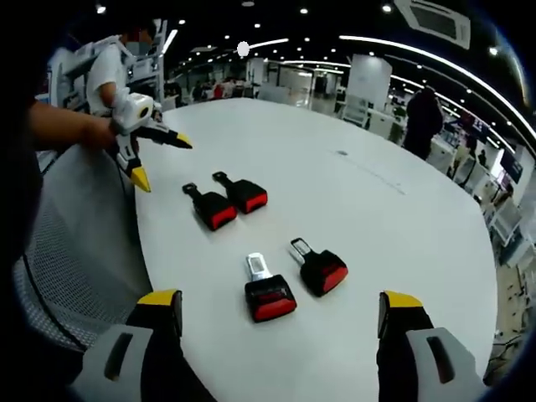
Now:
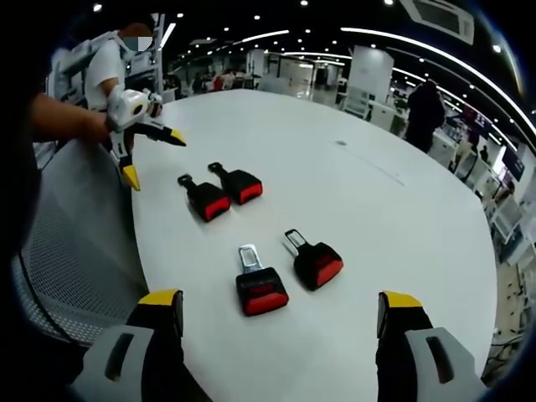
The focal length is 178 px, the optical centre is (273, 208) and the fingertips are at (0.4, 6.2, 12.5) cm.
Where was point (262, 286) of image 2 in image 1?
[271, 293]
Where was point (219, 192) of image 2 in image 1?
[224, 201]
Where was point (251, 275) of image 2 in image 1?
[260, 283]
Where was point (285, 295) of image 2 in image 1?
[293, 301]
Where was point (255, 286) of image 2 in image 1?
[264, 294]
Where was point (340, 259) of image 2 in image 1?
[345, 265]
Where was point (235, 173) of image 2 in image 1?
[240, 183]
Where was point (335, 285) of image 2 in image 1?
[340, 291]
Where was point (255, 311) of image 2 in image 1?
[264, 318]
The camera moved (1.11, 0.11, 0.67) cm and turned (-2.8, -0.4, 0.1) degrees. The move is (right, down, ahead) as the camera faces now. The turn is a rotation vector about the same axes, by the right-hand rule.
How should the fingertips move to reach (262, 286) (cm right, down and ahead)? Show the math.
In image 1: (271, 293)
Lens distortion: too large to triangulate
Depth by eye: about 17.9 cm
Right of the camera: about -1.2 cm
Down from the camera: about 8.5 cm
Offset = (right, down, depth) - fingertips = (-1.2, 8.5, 17.9) - (0.4, 6.2, 12.5) = (-1.6, 2.3, 5.4) cm
Between the fingers? no
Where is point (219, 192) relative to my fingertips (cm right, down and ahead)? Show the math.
In image 1: (224, 201)
Lens distortion: small
Corrected for the turn = (224, 201) rotated by (2.8, 0.4, -0.1) degrees = (225, 192)
Disparity in x = 225 - 219 = 6 px, too small to triangulate
Depth by eye: about 27.9 cm
Right of the camera: about -8.9 cm
Down from the camera: about -2.6 cm
Offset = (right, down, depth) - fingertips = (-8.9, -2.6, 27.9) - (0.4, 6.2, 12.5) = (-9.3, -8.8, 15.4) cm
Between the fingers? no
